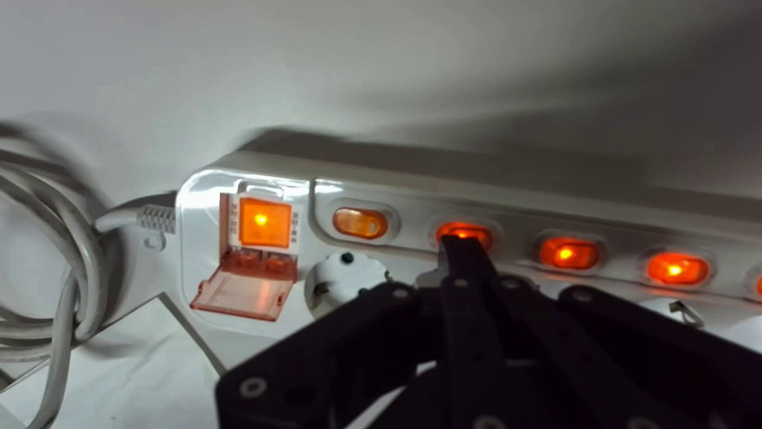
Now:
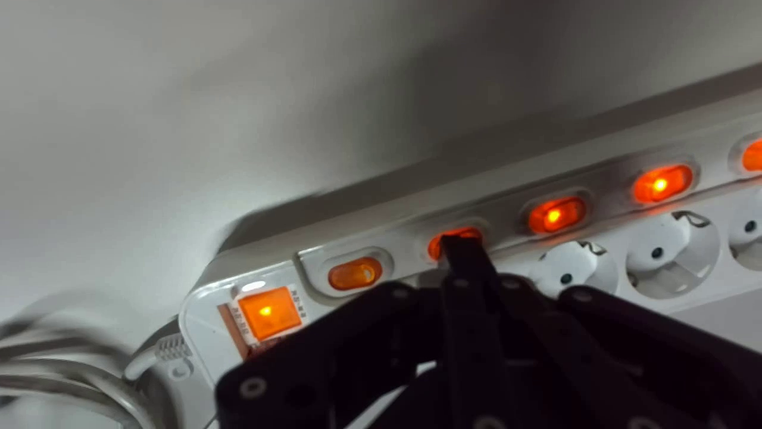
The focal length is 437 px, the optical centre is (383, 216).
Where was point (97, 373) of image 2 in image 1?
[67, 204]
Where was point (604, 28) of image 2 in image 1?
[678, 55]
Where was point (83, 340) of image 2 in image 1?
[65, 171]
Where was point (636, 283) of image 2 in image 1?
hidden
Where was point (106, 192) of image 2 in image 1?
[143, 32]
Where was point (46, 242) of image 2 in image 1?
[68, 59]
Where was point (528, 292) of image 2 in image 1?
on the gripper
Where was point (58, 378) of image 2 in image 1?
[28, 191]
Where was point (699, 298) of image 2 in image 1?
hidden
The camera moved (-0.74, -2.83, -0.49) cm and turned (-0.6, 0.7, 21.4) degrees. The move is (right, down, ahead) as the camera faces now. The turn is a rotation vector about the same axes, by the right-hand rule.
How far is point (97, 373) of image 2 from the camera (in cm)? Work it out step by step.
In image 1: (67, 204)
Lens distortion: small
With the camera's turn undone = (67, 204) rotated by (0.6, -0.7, -21.4) degrees = (76, 317)
Parallax in y = 317 - 373 = -56 px
Pixels from centre = 317 - 216 = 101 px
Depth = (focal length · move down - pixels from centre · move ahead) / parallax = (437 · (-2.83) - 101 · (-0.49)) / (-56) = (-1236.71 - (-49.49)) / (-56) = -1187.22 / (-56) = 21.2 cm
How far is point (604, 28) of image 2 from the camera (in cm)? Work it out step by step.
In image 1: (678, 55)
Lens distortion: small
With the camera's turn undone = (678, 55) rotated by (0.6, -0.7, -21.4) degrees = (592, -45)
Parallax in y = -45 - 28 = -73 px
Pixels from centre = -45 - 216 = -261 px
Depth = (focal length · move down - pixels from centre · move ahead) / parallax = (437 · (-2.83) - (-261) · (-0.49)) / (-73) = (-1236.71 - 127.89) / (-73) = -1364.6 / (-73) = 18.7 cm
